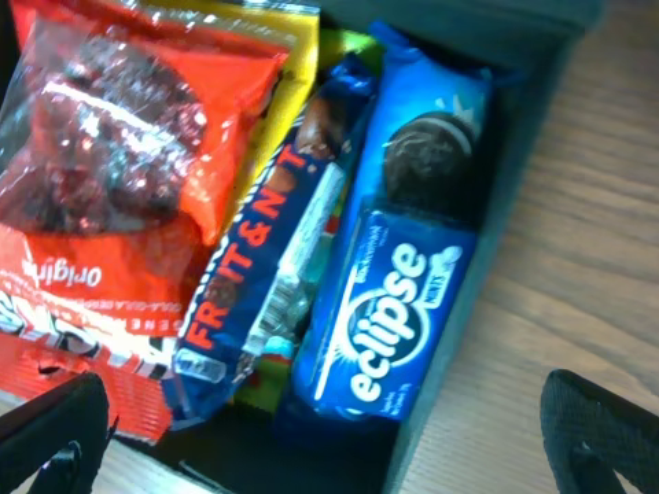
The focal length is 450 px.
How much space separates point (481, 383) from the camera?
21.4cm

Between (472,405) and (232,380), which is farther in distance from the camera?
(472,405)

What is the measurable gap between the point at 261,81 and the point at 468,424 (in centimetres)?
18.3

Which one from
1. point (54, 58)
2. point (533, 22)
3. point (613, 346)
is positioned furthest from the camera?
point (613, 346)

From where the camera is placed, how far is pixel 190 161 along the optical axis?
0.15 metres

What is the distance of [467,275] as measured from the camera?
14.6 cm

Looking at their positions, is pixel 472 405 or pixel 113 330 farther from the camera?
pixel 472 405

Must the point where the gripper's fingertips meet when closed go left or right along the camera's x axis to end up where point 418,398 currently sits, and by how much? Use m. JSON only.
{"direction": "right", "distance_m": 0.034}

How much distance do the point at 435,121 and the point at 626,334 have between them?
129mm

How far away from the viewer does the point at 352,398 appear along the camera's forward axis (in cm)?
16.6

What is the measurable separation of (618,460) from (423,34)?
0.13 meters

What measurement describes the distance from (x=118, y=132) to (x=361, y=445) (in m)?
0.15

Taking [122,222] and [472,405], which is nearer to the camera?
[122,222]

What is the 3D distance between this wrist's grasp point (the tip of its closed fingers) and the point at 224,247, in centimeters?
6.8

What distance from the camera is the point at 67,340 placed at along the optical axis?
0.16 m

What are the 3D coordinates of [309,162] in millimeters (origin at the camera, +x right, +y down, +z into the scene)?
(-7, -29, 154)

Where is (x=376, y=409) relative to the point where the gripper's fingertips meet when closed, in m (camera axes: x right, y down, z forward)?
(0.020, 0.025, 0.070)

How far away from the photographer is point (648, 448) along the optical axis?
0.07 metres

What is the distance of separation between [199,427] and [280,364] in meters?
0.04

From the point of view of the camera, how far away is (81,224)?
15.2 cm

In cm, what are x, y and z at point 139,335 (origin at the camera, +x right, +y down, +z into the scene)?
(-6.7, 3.1, 15.5)

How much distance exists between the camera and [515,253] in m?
0.20

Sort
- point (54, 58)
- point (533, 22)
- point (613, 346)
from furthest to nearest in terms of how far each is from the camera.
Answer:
point (613, 346) → point (54, 58) → point (533, 22)

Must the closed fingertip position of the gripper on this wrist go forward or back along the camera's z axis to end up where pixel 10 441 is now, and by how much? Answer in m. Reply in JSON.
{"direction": "back", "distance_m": 0.030}

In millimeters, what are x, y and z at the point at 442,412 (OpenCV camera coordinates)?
(56, 82, 221)

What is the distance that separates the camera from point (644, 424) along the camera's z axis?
0.229ft

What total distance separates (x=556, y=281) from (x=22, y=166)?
21.5cm
